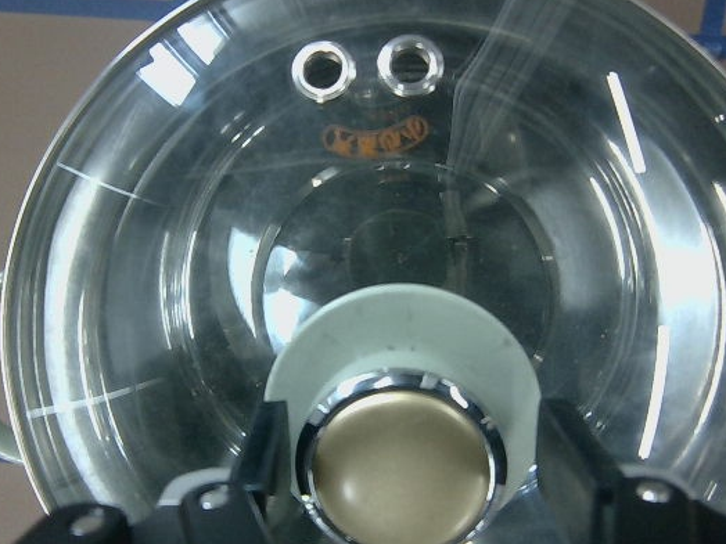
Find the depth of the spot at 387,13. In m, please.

About 0.155 m.

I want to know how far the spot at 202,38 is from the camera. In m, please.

About 0.178 m.

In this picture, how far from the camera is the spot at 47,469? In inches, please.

About 7.9 in.

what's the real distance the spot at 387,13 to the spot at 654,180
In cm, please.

About 9.1 cm.

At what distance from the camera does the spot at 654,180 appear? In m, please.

About 0.186 m.

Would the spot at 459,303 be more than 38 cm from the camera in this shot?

No.

